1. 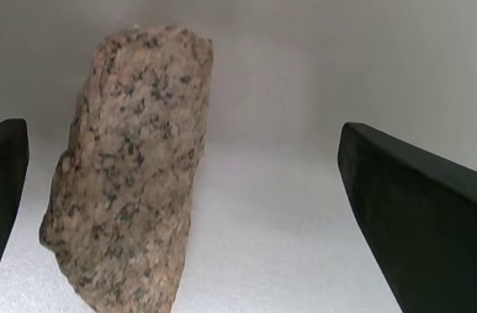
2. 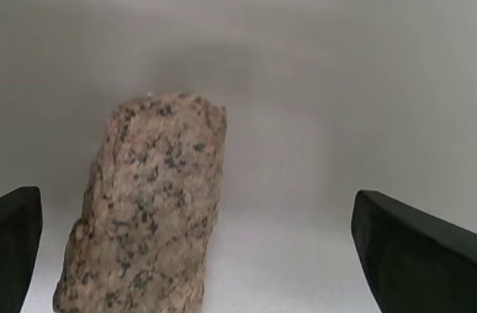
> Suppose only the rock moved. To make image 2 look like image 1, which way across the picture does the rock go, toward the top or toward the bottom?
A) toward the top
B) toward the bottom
A
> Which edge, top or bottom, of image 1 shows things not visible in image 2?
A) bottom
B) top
A
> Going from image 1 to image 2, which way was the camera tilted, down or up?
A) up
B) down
A
